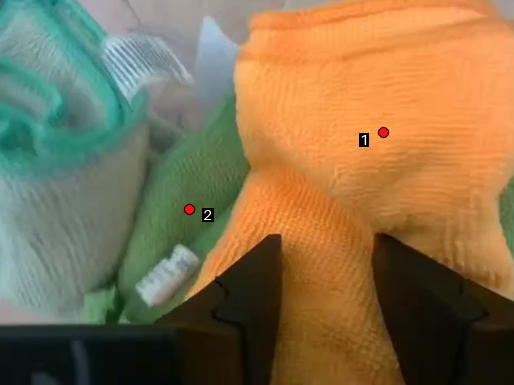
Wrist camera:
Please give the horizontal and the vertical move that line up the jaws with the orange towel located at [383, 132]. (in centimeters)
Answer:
right: 1.2, up: 3.8
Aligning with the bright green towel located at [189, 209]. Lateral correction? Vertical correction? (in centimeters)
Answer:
left: 4.8, up: 0.6
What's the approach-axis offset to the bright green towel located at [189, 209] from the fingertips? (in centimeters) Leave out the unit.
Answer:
1.8
